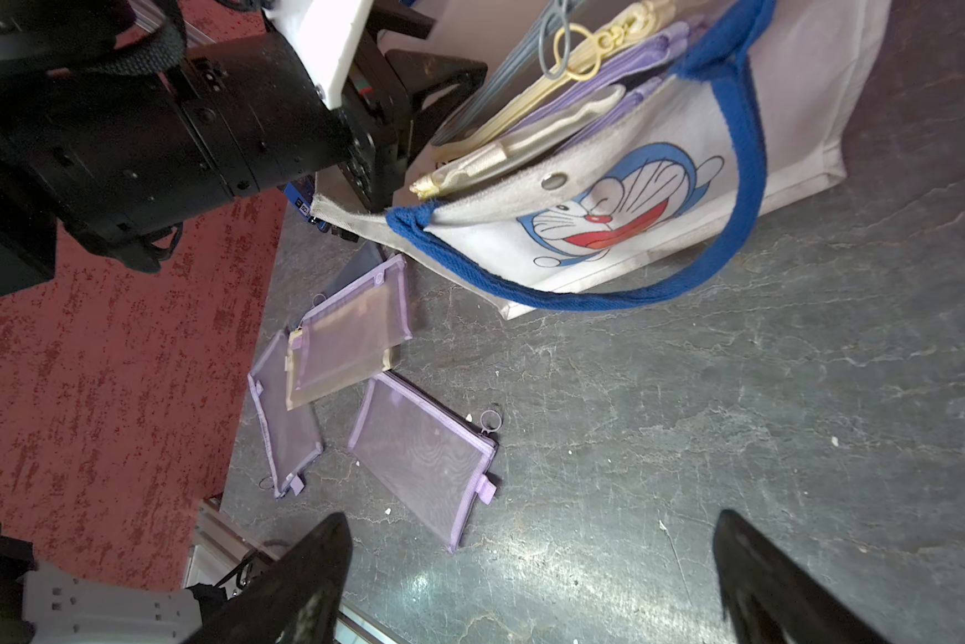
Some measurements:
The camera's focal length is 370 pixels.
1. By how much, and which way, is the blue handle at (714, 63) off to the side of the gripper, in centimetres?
Right by 6.8 centimetres
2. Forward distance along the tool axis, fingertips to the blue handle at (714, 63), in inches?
3.9 inches
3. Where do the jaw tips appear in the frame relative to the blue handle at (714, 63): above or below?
Below
